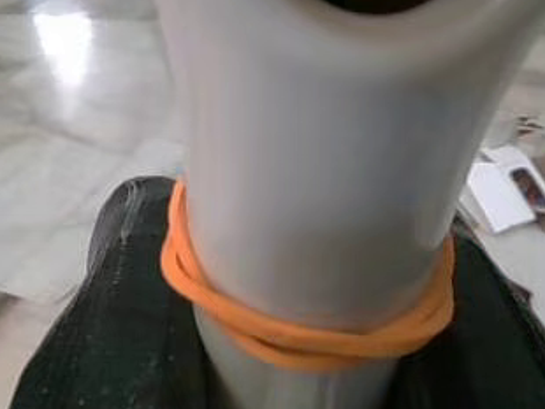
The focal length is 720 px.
**Question:** How far is the spot at 396,381 from me, looking through this camera?
**Answer:** 7.1 centimetres

**Question:** From where this photo was taken, how far away is the spot at 259,367?
**Answer:** 6.3 centimetres

**Question:** How far from the camera would you say the spot at 136,311 is?
**Answer:** 6.6 centimetres

